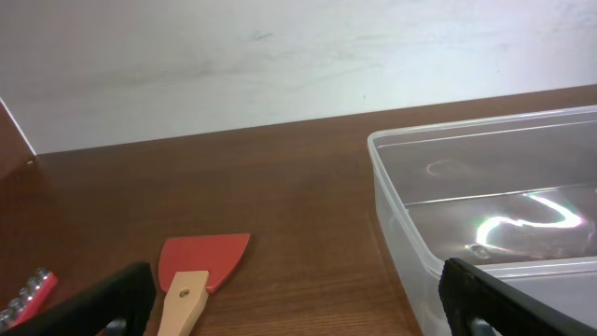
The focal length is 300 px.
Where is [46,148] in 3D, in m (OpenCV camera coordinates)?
(-0.532, -0.042, 0.629)

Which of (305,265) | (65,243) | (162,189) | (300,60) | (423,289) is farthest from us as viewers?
(300,60)

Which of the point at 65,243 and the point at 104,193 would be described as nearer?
the point at 65,243

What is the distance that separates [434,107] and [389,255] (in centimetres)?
39.8

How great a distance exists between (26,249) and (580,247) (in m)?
0.623

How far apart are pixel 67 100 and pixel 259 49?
388 millimetres

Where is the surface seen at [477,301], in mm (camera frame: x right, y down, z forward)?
(45, 34, 77)

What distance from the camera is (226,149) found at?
1.799 feet

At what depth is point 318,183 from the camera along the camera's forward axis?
0.426m

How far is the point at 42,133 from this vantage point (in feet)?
2.010

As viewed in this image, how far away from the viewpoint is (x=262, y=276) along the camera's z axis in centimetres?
30.3

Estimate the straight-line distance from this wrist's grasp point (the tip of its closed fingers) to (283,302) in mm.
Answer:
200

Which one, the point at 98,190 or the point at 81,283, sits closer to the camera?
the point at 81,283

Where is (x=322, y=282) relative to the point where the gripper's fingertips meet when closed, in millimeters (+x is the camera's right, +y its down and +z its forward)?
(22, 75, 194)

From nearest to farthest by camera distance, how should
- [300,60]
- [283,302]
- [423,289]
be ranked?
[423,289]
[283,302]
[300,60]

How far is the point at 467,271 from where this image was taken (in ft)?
0.269

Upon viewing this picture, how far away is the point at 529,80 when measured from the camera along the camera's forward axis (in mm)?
596

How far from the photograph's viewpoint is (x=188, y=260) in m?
0.311

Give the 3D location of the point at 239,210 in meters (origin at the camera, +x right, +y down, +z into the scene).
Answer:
(-0.079, 0.054, 0.396)

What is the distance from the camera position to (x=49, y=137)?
616mm

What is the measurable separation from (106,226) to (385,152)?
0.370 metres

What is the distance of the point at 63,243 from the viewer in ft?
1.252

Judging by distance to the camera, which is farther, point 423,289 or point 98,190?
point 98,190

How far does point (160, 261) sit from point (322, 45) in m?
0.440

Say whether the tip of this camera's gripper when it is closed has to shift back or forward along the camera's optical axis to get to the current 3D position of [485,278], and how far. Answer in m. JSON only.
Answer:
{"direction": "back", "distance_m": 0.019}

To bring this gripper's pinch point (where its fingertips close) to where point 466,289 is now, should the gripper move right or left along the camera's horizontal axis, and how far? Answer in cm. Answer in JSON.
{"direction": "right", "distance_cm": 4.6}

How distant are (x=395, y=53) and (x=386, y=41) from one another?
2.9cm
